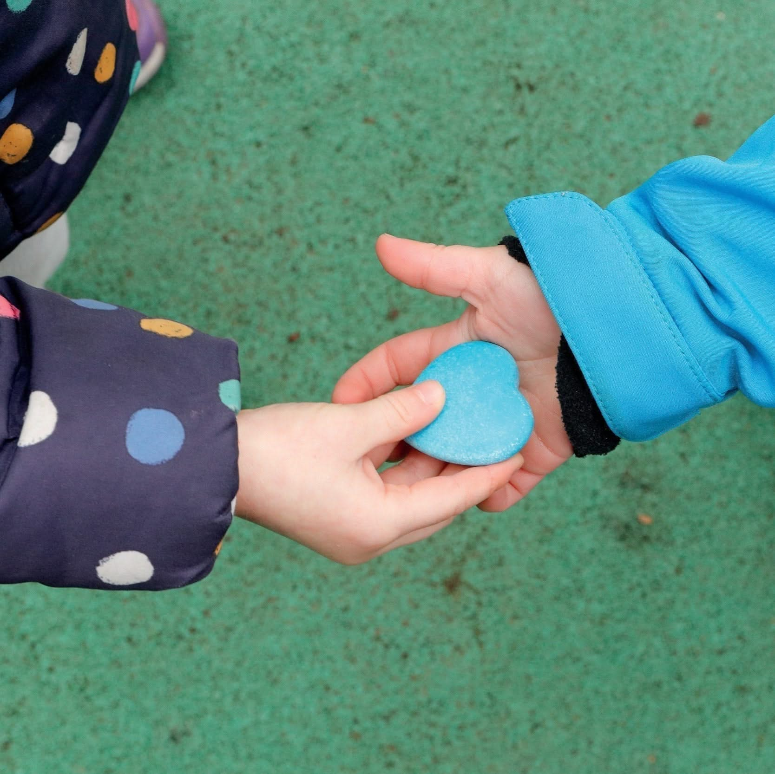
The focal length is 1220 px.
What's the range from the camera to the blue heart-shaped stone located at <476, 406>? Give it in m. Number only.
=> 0.493
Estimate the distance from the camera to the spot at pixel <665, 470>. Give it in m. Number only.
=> 0.631
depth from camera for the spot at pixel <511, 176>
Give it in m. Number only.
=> 0.644
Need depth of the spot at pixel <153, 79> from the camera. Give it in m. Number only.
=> 0.647
